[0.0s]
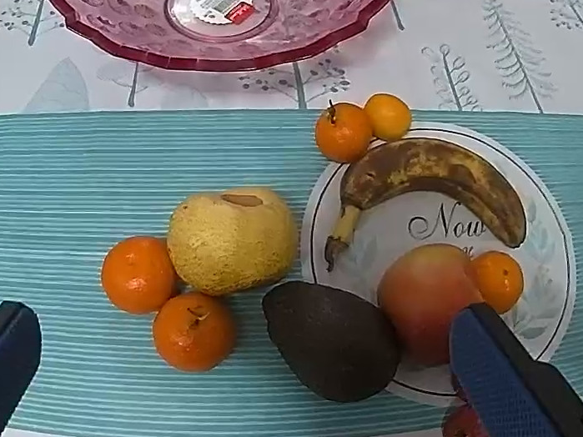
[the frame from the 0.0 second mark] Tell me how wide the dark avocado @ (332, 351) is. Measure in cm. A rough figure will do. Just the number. 6
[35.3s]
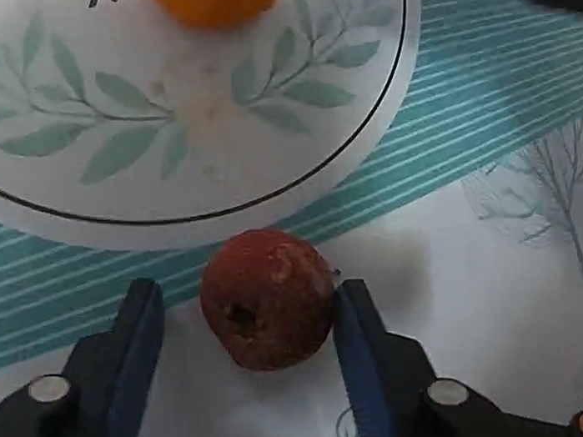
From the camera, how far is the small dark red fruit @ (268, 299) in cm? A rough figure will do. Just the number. 11
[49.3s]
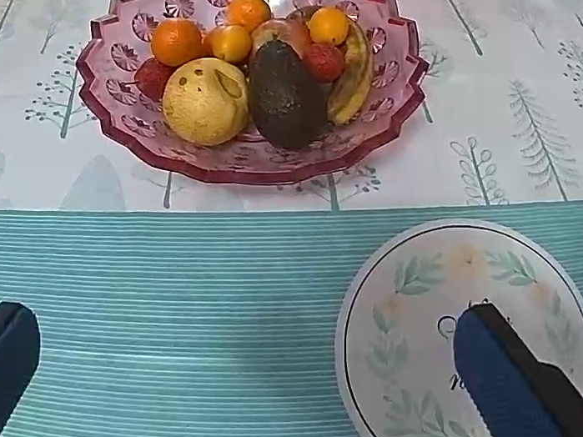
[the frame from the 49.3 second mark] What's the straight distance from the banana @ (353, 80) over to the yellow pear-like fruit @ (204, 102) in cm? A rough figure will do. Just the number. 12
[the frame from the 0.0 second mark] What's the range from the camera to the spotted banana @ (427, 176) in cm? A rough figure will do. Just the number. 32
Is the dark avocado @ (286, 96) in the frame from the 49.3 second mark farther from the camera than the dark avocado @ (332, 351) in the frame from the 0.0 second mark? yes
